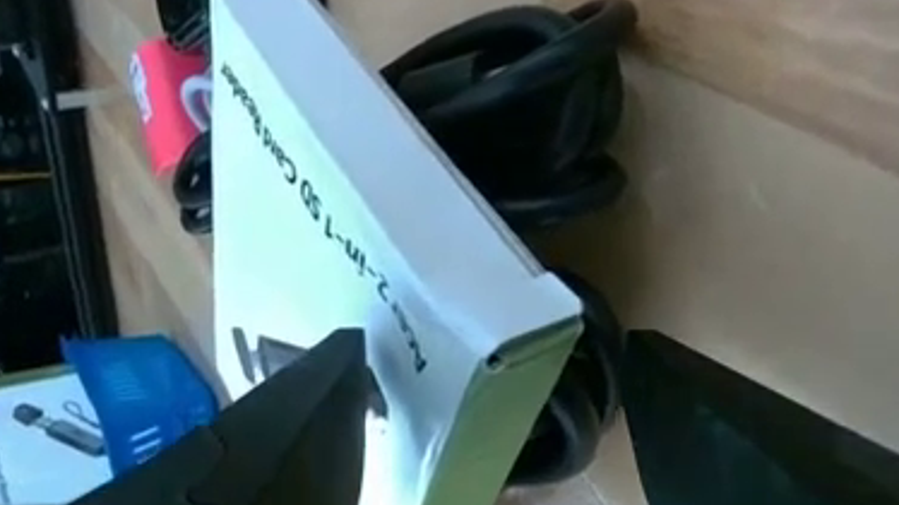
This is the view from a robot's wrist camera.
am I lined up on the pink plug-in charger to within 4 centimeters
(Y/N)
N
How far left/right must the TCP travel to sit in line with the package at 364,246? Roughly is fine.
2 centimeters to the left
